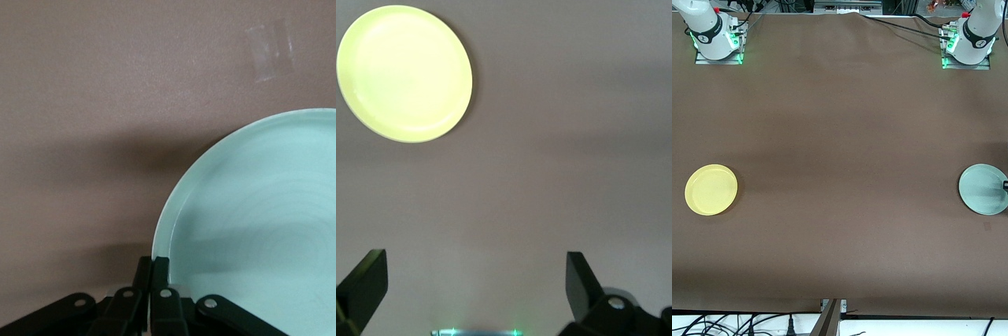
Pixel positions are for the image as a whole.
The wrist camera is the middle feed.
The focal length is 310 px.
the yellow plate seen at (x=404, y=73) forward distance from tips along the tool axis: 11.1 inches
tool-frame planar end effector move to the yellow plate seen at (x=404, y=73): Left: 4.7 inches; up: 5.2 inches
